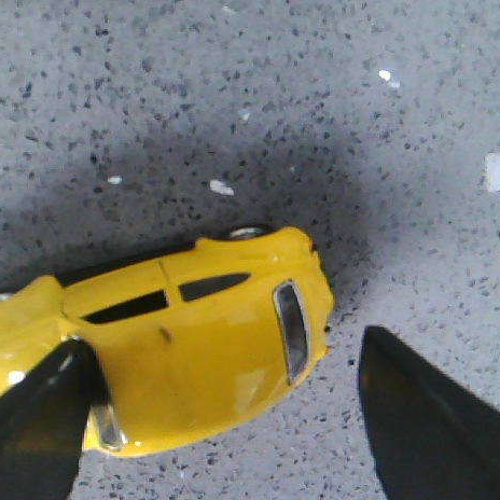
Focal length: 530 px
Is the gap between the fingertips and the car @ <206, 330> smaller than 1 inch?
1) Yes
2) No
1
